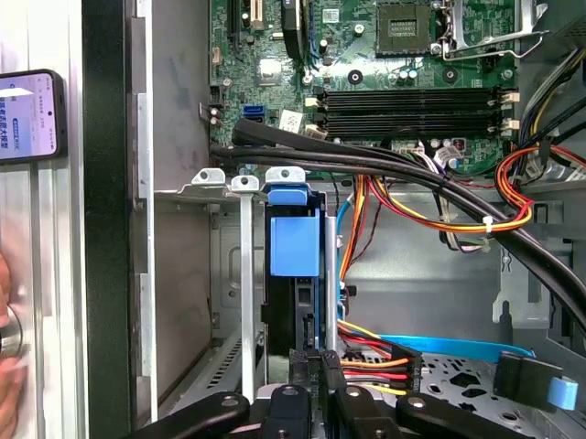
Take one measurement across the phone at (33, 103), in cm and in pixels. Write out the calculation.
Physical span ≈ 7.9 cm
Edge pixels: (33, 70), (33, 160)
Apparent span = 160 − 70 = 90 px
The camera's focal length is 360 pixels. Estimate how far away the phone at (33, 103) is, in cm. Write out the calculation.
Distance from the camera = focal length × physical span / apparent span = 360 × 7.9 / 90 = 31.6 cm
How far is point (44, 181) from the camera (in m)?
0.334
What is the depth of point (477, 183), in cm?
28.9
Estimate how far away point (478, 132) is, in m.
0.280
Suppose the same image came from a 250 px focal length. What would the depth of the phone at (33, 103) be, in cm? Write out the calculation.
Distance from the camera = focal length × physical span / apparent span = 250 × 7.9 / 90 = 21.9 cm
